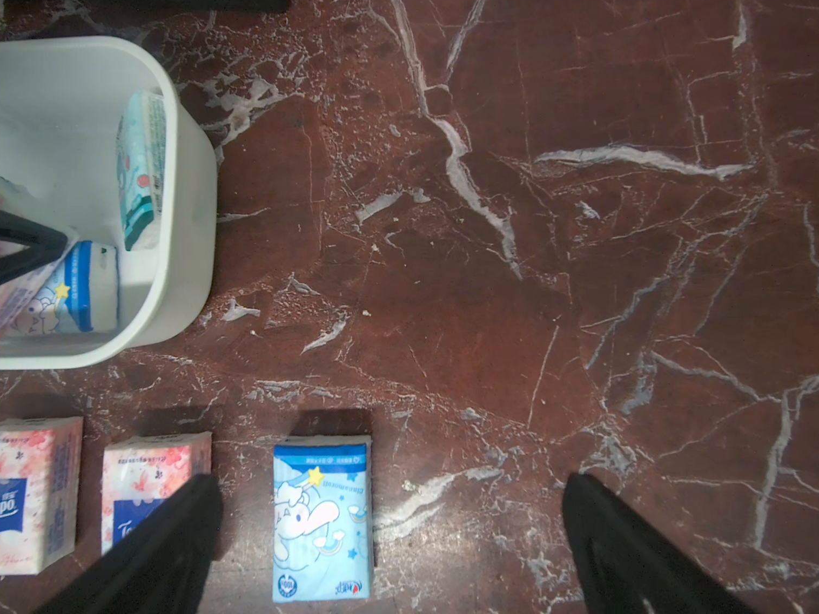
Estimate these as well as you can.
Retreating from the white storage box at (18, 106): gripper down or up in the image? Down.
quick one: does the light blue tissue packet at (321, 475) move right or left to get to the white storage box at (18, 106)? Left.
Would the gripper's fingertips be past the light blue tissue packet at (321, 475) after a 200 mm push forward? Yes.
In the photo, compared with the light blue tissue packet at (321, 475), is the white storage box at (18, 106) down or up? Up.
